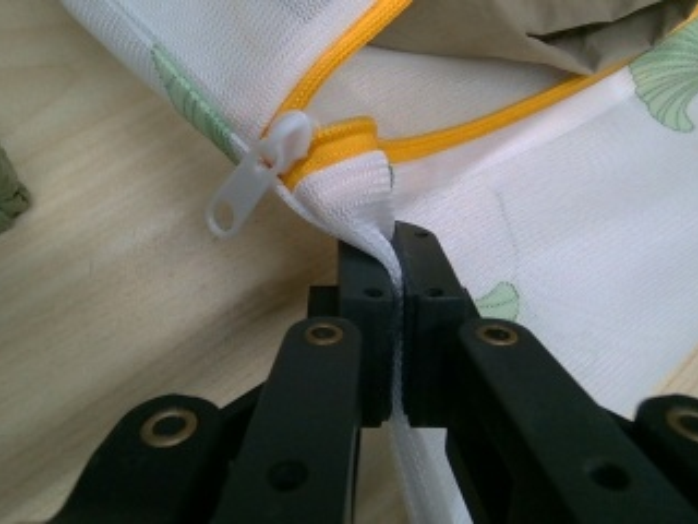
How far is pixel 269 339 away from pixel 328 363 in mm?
45

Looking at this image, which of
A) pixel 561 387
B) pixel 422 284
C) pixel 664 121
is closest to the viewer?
pixel 561 387

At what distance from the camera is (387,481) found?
0.298ft

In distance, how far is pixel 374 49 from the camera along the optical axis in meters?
0.14

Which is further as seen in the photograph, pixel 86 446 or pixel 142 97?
pixel 142 97

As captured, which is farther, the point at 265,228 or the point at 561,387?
the point at 265,228

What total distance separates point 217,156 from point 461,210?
0.07 metres

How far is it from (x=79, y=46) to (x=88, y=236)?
0.180ft

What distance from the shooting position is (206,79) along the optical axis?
91mm

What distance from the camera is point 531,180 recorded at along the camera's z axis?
13.5cm

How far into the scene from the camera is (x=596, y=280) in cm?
12.6

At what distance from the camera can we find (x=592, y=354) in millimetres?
115

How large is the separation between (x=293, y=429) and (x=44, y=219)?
87 mm

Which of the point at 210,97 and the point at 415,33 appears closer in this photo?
the point at 210,97

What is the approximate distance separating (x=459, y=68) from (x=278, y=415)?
0.417 feet

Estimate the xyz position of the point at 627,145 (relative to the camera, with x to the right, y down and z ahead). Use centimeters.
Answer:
(9.1, -3.8, 15.4)

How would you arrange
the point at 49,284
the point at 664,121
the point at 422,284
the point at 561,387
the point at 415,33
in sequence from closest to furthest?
the point at 561,387
the point at 422,284
the point at 49,284
the point at 415,33
the point at 664,121

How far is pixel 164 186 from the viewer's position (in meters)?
0.12

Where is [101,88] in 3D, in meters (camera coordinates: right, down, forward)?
(-0.064, -0.045, 0.122)

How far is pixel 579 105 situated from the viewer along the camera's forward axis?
15.4 centimetres

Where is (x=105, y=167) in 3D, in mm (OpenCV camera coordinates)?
(-59, -23, 115)

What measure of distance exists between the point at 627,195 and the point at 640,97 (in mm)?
46

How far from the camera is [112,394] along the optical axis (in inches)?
3.88
